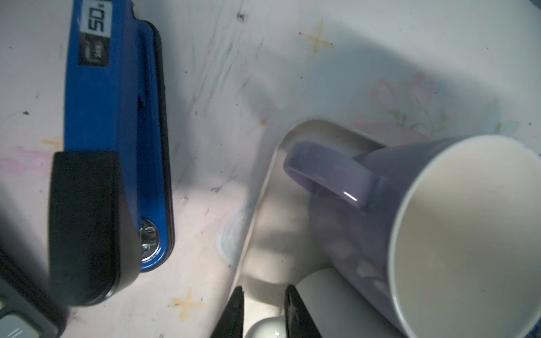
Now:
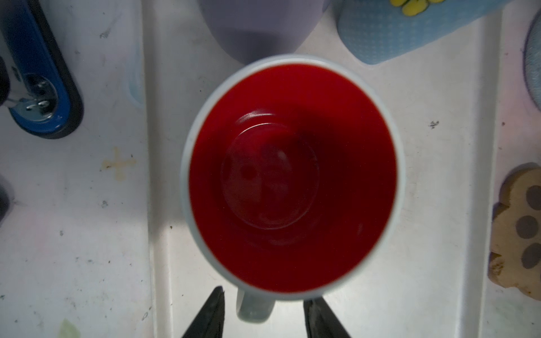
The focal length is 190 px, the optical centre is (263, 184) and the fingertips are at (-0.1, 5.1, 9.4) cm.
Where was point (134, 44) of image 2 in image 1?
[240, 202]
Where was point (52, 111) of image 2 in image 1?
[153, 252]
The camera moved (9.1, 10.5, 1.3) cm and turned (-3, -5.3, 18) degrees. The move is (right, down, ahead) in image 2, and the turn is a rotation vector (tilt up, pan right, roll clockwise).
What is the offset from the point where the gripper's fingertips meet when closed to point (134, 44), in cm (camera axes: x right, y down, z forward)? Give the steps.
In image 1: (240, 202)
Lens distortion: small
Without the rotation = (240, 202) rotated by (3, 5.3, -18) degrees = (263, 196)
Shift in y = 196 - 44 = 152 px
Pixels from centre = 196 - 184 = 12 px
Depth = (focal length * move down - pixels from centre * move ahead) / shift = (190 * 10.5 - 12 * 1.3) / 152 = (1995 - 15.6) / 152 = 1979.4 / 152 = 13.0 cm
Right of the camera ≈ -8.8 cm
Down from the camera ≈ -9.0 cm
From the fingertips = (right, down, depth) - fingertips = (-8.8, -9.0, 13.0) - (-0.1, 5.1, 9.4) = (-8.7, -14.1, 3.6) cm
Is that point where the fingertips would close? no
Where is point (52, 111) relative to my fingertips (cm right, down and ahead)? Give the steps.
In image 1: (153, 252)
Lens distortion: small
Without the rotation = (153, 252) rotated by (3, 5.3, -18) degrees = (200, 265)
Shift in y = 265 - 111 = 154 px
Pixels from centre = 265 - 184 = 81 px
Depth = (focal length * move down - pixels from centre * move ahead) / shift = (190 * 10.5 - 81 * 1.3) / 154 = (1995 - 105.3) / 154 = 1889.7 / 154 = 12.3 cm
Right of the camera ≈ -13.6 cm
Down from the camera ≈ -4.5 cm
From the fingertips = (right, down, depth) - fingertips = (-13.6, -4.5, 12.3) - (-0.1, 5.1, 9.4) = (-13.5, -9.6, 2.9) cm
Is that point where the fingertips would close? no
